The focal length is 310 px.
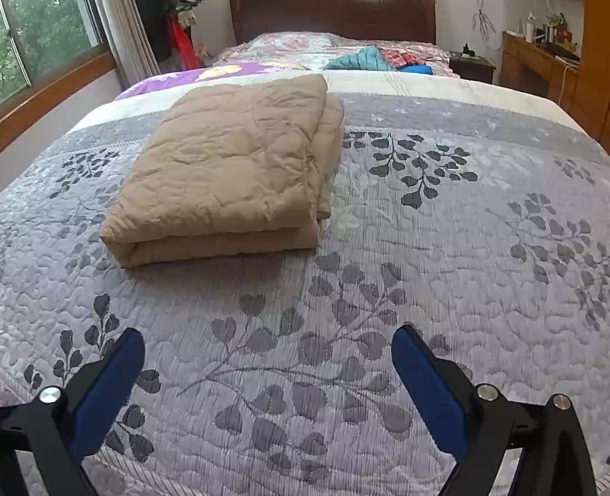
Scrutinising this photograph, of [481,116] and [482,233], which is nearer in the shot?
[482,233]

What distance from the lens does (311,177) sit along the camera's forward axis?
0.30 m

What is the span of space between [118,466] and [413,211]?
1.214ft

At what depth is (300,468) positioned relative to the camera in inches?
6.73

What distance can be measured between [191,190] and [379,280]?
0.20 m

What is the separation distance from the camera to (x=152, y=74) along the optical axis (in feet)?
5.63

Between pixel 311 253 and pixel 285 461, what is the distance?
0.604 feet

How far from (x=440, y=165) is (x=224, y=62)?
2237 millimetres

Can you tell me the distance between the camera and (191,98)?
1.434 feet

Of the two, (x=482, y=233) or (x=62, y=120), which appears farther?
(x=62, y=120)

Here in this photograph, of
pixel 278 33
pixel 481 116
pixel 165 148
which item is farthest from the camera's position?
pixel 278 33

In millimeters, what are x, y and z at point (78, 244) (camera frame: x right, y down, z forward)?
(-302, -4, 332)

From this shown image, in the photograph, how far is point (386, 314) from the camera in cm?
24.5

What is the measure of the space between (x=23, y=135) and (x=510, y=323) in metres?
1.87

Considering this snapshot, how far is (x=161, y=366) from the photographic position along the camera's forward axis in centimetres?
22.4

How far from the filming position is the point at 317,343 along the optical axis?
0.23 meters

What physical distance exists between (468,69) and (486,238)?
2.56 metres

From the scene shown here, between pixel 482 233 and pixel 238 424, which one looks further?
pixel 482 233

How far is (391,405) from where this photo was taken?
7.69 inches

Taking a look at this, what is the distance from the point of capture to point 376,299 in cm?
25.4

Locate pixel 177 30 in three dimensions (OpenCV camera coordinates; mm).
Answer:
(-913, -1657, 1758)

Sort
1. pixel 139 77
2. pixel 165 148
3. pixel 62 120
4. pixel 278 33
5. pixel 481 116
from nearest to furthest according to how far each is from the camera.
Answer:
pixel 165 148
pixel 481 116
pixel 62 120
pixel 139 77
pixel 278 33

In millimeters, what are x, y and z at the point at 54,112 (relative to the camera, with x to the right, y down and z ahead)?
(-1350, -752, 1151)
